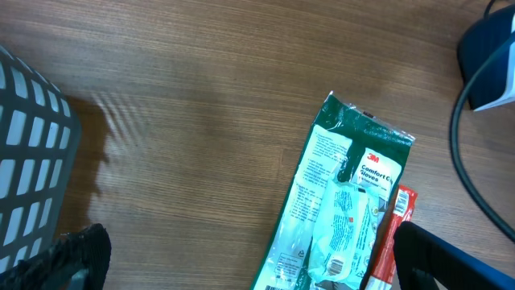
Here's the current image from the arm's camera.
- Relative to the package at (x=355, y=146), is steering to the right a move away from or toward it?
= toward
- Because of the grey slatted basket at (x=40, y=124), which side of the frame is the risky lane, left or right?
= left
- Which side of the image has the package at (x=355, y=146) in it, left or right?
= right
